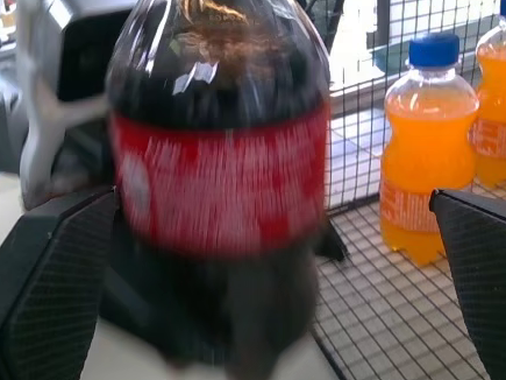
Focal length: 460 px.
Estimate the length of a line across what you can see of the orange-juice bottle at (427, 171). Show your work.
Real span ≈ 16.3 cm
Edges: (423, 264), (435, 34)
Span in the image = √((435 − 423)² + (264 − 34)²) = 230 px
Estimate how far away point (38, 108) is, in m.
0.155
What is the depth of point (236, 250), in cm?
11.2
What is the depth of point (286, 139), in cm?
10.6
